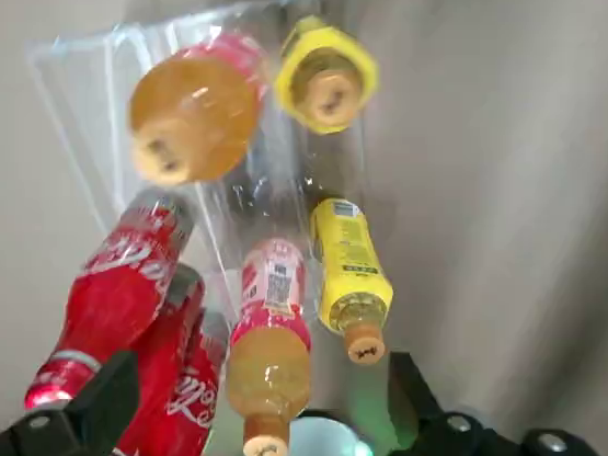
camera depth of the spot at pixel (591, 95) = 46.0 centimeters.
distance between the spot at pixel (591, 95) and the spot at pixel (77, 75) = 55.0 centimeters.
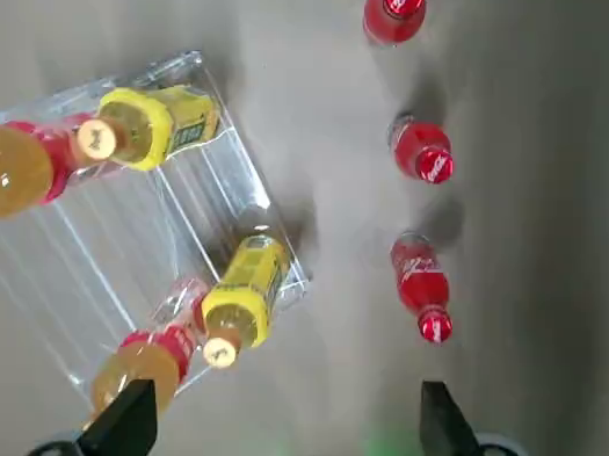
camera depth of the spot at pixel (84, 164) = 38.0 centimeters.
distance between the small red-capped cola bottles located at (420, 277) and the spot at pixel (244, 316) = 17.8 centimeters.
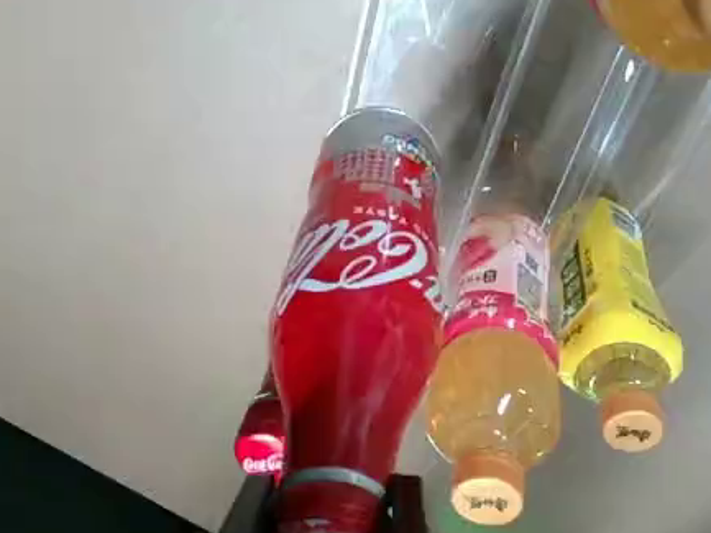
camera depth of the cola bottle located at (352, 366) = 15.6 centimeters.
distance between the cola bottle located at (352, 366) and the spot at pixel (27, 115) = 52.0 centimeters.
